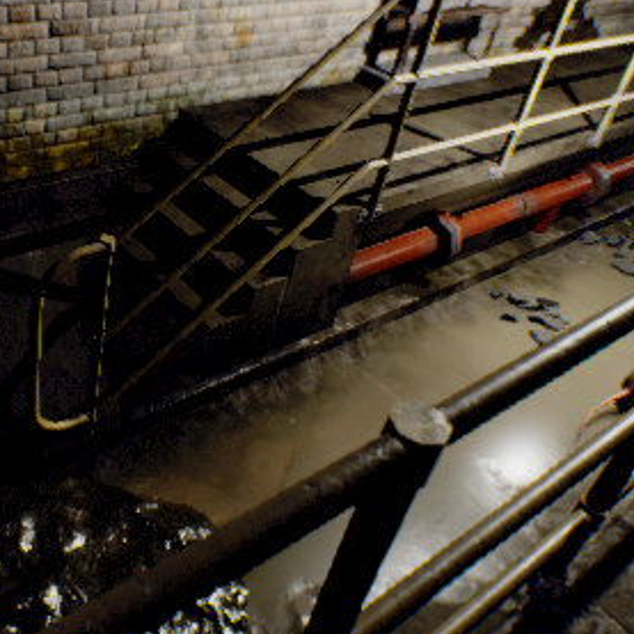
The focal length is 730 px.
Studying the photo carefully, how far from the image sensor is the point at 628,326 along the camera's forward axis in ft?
3.93

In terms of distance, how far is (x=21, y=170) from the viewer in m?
3.93

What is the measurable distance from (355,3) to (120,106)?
2.00m

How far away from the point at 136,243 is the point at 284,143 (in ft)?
3.68

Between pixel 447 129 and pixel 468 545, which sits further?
pixel 447 129

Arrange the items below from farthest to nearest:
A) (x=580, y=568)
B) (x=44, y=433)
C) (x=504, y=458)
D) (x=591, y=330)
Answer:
1. (x=504, y=458)
2. (x=44, y=433)
3. (x=580, y=568)
4. (x=591, y=330)

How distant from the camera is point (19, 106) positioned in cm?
368

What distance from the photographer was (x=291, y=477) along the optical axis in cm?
374

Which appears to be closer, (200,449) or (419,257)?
(200,449)

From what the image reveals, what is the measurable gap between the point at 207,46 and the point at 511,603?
11.1 feet

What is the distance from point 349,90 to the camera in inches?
216

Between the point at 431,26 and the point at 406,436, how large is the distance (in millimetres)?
3082

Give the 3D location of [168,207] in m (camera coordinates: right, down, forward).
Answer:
(-0.89, -0.65, 4.21)

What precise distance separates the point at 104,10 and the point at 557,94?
4049mm

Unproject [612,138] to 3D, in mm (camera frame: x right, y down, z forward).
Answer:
(2160, -1389, 6067)

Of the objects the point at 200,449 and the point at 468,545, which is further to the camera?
the point at 200,449

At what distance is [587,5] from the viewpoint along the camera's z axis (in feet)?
24.9

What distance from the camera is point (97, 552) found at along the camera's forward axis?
3.01 m

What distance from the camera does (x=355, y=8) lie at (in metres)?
5.22

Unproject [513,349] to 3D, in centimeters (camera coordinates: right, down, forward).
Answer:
(119, 18, 511)

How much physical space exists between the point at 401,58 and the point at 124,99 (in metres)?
2.24

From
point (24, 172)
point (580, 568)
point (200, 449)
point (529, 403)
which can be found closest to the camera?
point (580, 568)

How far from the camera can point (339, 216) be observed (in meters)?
3.95
